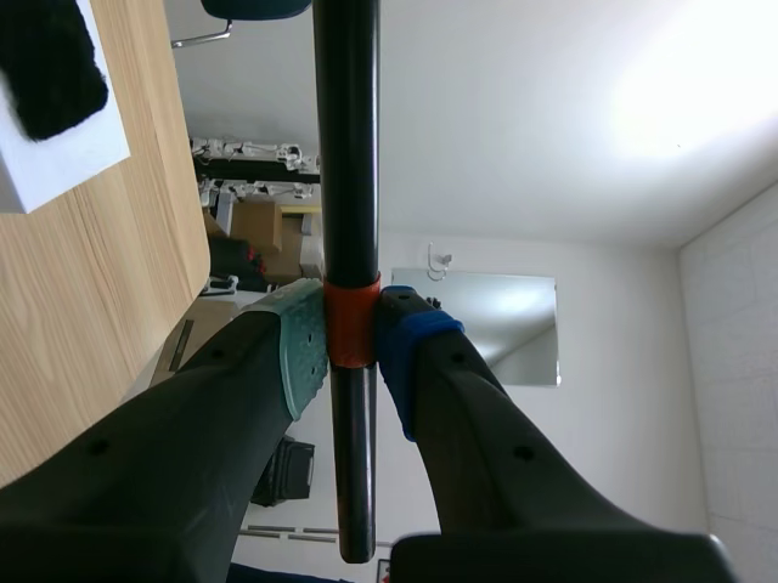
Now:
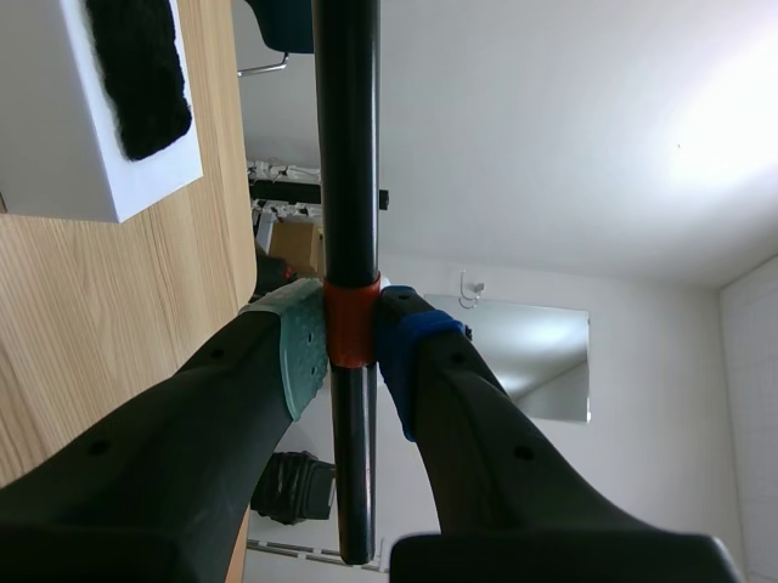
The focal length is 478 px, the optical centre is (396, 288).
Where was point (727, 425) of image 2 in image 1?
[688, 379]
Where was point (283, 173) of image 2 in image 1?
[239, 150]
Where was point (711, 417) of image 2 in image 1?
[674, 372]
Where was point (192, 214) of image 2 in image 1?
[129, 198]
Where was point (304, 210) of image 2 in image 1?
[264, 189]
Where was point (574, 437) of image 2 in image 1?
[545, 401]
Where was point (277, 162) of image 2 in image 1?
[232, 139]
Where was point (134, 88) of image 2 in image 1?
[26, 54]
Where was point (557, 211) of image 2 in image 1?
[520, 179]
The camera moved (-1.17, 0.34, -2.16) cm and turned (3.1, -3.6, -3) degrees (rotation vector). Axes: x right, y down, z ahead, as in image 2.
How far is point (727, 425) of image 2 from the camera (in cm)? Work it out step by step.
Match in image 1: (688, 379)
Lens distortion: small
Corrected for the turn = (688, 379) rotated by (-3.1, 3.6, 3) degrees = (729, 427)
Shift in x = 729 - 727 = 2 px, too small to triangulate
Depth by eye ≈ 238.7 cm
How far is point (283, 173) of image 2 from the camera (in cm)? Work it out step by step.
Match in image 1: (239, 150)
Lens distortion: small
Corrected for the turn = (239, 150) rotated by (-3.1, 3.6, 3) degrees = (280, 173)
Shift in x = 280 - 283 = -3 px, too small to triangulate
Depth by eye ≈ 186.7 cm
